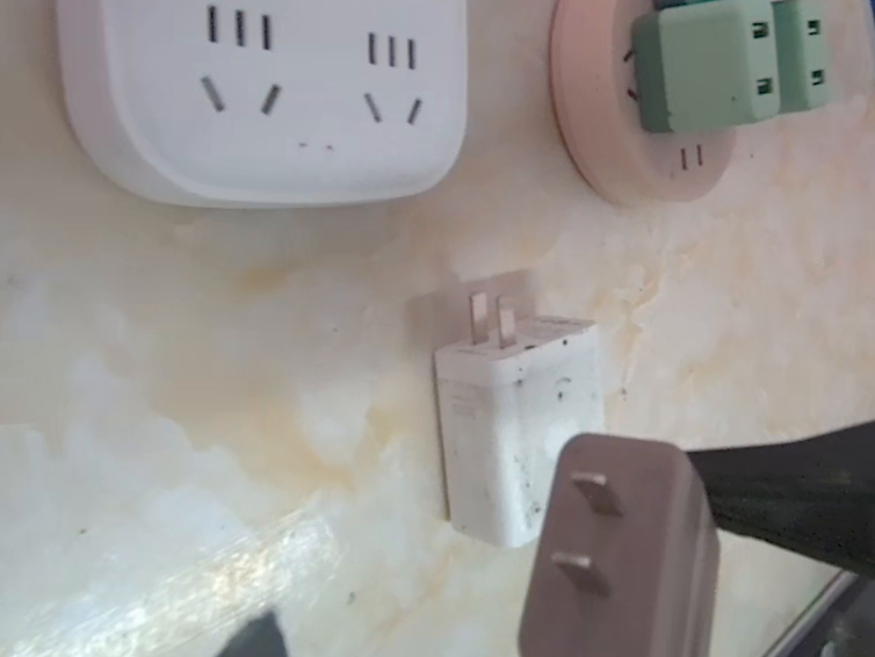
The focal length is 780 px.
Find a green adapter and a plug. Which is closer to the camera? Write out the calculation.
Green adapter: at (702, 43), depth ≈ 26.9 cm
Plug: at (516, 382), depth ≈ 23.8 cm
Depths: 23.8 < 26.9
Closer: plug
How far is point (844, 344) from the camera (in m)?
0.52
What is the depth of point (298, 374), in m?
0.22
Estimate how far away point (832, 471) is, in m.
0.15
